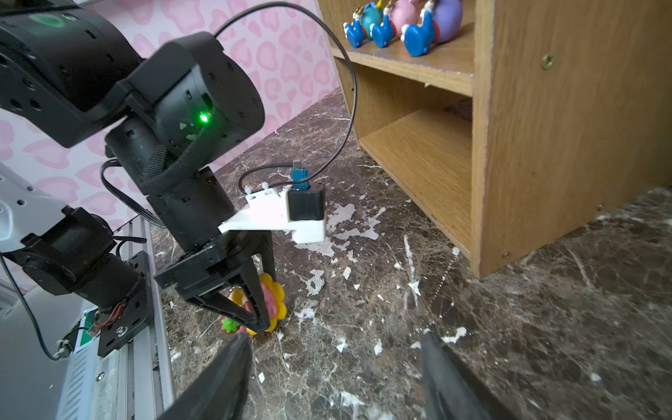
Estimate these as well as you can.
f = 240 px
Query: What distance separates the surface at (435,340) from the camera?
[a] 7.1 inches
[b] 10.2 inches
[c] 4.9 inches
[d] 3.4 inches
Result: [d] 3.4 inches
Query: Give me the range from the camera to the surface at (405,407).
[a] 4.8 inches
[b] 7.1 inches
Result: [b] 7.1 inches
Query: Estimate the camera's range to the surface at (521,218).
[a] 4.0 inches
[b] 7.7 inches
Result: [b] 7.7 inches
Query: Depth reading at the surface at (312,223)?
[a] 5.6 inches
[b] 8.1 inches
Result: [b] 8.1 inches
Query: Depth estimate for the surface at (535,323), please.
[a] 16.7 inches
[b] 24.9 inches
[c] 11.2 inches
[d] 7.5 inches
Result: [d] 7.5 inches
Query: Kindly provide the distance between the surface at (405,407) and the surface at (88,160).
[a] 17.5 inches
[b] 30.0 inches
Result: [b] 30.0 inches
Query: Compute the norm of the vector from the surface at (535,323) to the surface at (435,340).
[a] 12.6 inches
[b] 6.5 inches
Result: [b] 6.5 inches
